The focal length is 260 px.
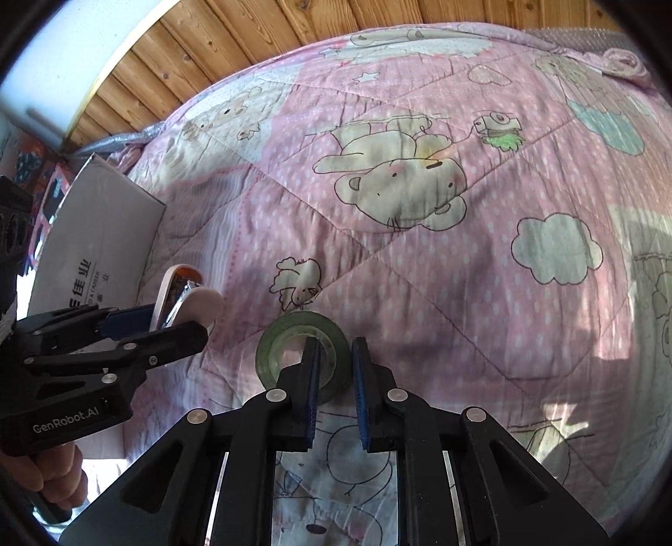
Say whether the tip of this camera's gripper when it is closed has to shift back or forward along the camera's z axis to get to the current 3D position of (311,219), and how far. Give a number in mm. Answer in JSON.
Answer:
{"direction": "forward", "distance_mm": 36}

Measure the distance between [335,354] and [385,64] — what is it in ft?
0.97

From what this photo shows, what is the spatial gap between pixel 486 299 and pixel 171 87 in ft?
1.92

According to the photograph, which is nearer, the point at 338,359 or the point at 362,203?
the point at 338,359

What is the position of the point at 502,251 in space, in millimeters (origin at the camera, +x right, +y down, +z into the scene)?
(90, -14, 116)

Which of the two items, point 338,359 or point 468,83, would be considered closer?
point 338,359

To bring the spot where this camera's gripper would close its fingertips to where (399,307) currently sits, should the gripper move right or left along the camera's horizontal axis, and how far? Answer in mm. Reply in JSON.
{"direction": "right", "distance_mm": 32}

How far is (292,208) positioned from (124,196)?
0.20m

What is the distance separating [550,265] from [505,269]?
3.0 cm

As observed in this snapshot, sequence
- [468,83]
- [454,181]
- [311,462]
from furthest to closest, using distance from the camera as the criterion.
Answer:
[468,83], [454,181], [311,462]

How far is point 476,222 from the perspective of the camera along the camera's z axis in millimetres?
126

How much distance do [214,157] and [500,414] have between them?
0.34 metres

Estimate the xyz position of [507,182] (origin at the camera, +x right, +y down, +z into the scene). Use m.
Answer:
(0.109, -0.060, 0.126)

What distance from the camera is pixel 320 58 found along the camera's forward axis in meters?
0.27

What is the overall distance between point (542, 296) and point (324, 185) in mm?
154

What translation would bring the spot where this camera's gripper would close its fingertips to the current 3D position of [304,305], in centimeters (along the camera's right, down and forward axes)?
(-1.7, -2.1, 1.7)

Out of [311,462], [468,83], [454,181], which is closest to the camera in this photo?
[311,462]

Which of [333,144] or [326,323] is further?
[333,144]

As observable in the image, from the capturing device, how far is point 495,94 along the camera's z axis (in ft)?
0.50

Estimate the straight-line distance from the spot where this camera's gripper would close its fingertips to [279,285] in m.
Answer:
0.05

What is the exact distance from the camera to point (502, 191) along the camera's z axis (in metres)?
0.13

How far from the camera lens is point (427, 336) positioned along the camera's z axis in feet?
0.38

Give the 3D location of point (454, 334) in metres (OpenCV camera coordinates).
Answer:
(0.058, 0.027, 0.113)

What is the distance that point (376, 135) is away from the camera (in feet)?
0.57

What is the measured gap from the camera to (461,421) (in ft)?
0.21

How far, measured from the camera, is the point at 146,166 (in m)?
0.36

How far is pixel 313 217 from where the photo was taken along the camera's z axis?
16.5 cm
